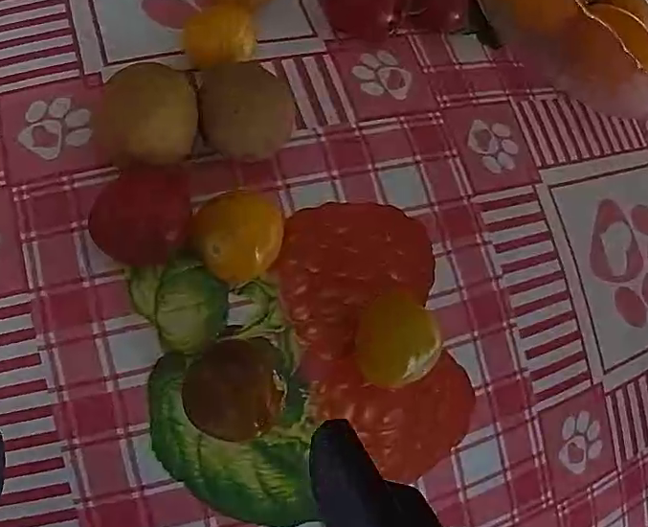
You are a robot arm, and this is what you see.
**What depth would a depth sensor at the camera report for the surface at (300, 508) in millimetres? A rough figure will do. Return JSON.**
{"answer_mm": 136}

**Which object, the surface at (155, 441) or the surface at (597, 179), has more distance to the camera? Return JSON.**
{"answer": "surface at (597, 179)"}

**Estimate the camera's range to the surface at (425, 261). Report lengths in millimetres. A rough figure will do. Return JSON.**
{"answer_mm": 164}

**If I'm looking through this camera, how far away is the surface at (136, 442) in millimetres? A rough figure will do. Return JSON.**
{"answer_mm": 128}

**Depth reading at the surface at (196, 113) in millimetres? A rough figure will do. Return JSON.**
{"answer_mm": 135}

**Estimate the distance between the camera and the surface at (38, 275). Report lengths in millimetres. A rough figure will do. Return JSON.**
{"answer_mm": 130}

